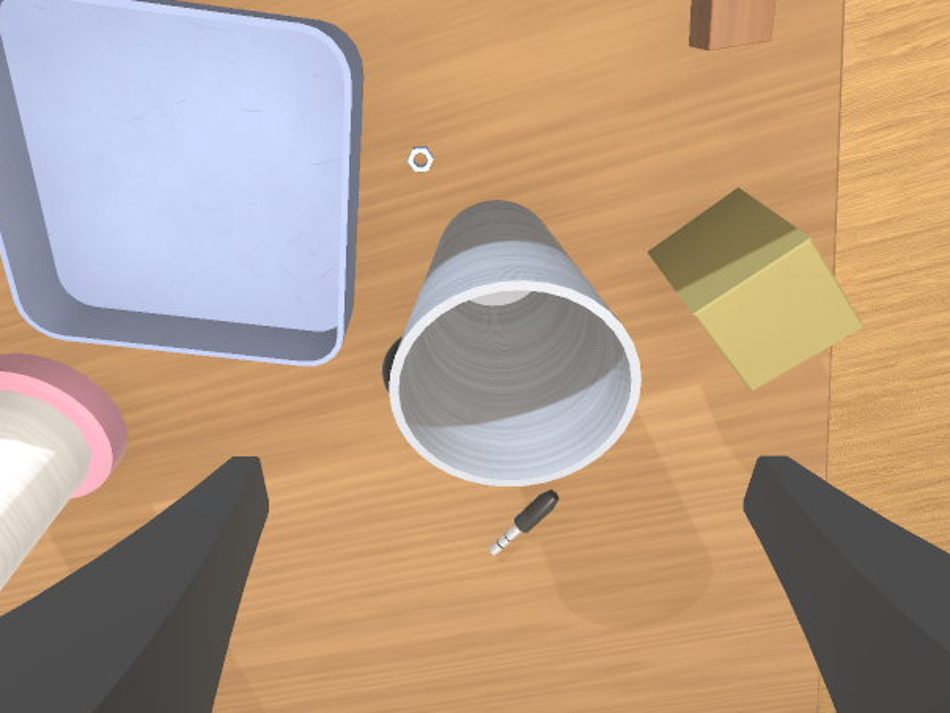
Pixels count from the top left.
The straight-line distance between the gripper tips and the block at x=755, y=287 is 155 mm.
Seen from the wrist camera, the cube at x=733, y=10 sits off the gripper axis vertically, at 73 mm up.
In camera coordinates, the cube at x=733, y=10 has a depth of 207 mm.
